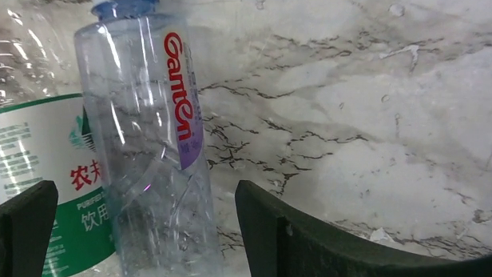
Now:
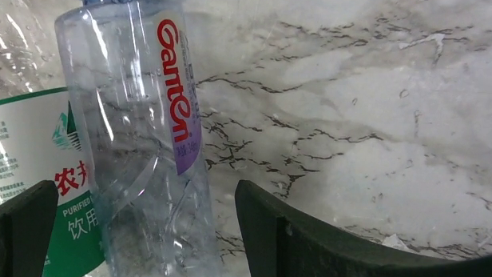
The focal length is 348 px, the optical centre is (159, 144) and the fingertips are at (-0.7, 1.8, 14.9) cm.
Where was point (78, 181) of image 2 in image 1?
[91, 178]
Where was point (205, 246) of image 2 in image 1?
[207, 242]
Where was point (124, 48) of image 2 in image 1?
[135, 57]
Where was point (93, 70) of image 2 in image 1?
[106, 79]
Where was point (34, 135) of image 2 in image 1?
[52, 135]
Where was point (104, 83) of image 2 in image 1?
[115, 90]
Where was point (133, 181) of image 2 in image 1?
[140, 178]
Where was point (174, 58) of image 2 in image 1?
[178, 66]
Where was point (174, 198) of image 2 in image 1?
[176, 194]
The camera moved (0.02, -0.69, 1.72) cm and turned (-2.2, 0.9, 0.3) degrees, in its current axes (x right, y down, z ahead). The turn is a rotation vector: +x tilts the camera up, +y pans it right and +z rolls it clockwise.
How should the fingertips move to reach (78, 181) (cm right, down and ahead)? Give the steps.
Same point in image 1: (91, 178)
Lens distortion: small
Corrected for the turn = (91, 178) rotated by (2.2, -0.9, -0.3) degrees = (86, 165)
Shift in y = 165 - 181 = -16 px
Pixels from centre = 165 - 144 = 21 px
Depth = (focal length × move down - pixels from centre × move ahead) / shift = (348 × (-0.69) - 21 × 1.72) / (-16) = (-240.12 - 36.12) / (-16) = -276.24 / (-16) = 17.3 cm
Right of the camera = (x - centre x) × depth / focal length = (78 - 159) × 17.3 / 348 = -4.0 cm
Down from the camera = (y - centre y) × depth / focal length = (181 - 144) × 17.3 / 348 = 1.8 cm
Offset = (right, down, depth) - fingertips = (-4.0, 1.8, 17.3) - (-0.7, 1.8, 14.9) = (-3.3, 0.0, 2.4) cm
Would closing now pinch that exact spot? maybe
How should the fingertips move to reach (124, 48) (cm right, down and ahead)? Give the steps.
Same point in image 1: (135, 57)
Lens distortion: small
Corrected for the turn = (135, 57) rotated by (2.2, -0.9, -0.3) degrees = (129, 43)
Shift in x = 129 - 124 = 5 px, too small to triangulate
Estimated depth ≈ 13.8 cm
Right of the camera = (x - centre x) × depth / focal length = (124 - 159) × 13.8 / 348 = -1.4 cm
Down from the camera = (y - centre y) × depth / focal length = (48 - 144) × 13.8 / 348 = -3.8 cm
Offset = (right, down, depth) - fingertips = (-1.4, -3.8, 13.8) - (-0.7, 1.8, 14.9) = (-0.7, -5.6, -1.1) cm
Would closing now pinch that exact spot? no
